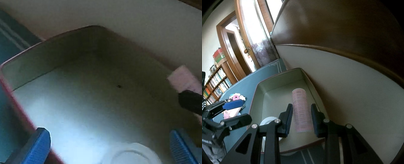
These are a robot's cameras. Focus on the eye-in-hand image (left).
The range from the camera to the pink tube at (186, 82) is 17.7 cm.
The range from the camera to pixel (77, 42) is 26.8 cm.
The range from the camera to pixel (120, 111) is 24.2 cm.
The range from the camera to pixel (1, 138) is 19.6 cm.
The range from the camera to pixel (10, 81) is 22.0 cm.
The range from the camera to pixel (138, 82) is 28.0 cm.
